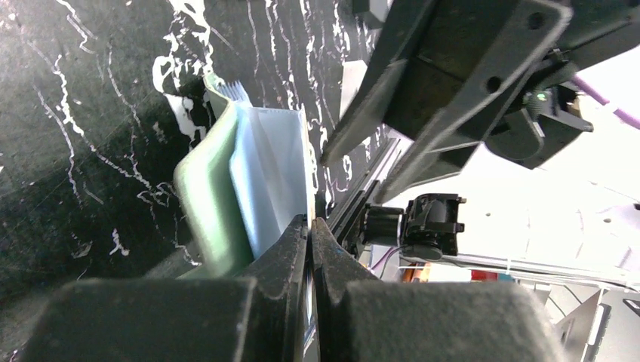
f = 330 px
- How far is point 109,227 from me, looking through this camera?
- approx. 163 mm
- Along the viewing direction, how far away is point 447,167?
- approx. 200 mm
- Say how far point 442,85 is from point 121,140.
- approx. 179 mm
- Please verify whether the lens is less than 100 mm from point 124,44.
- no
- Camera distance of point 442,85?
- approx. 190 mm
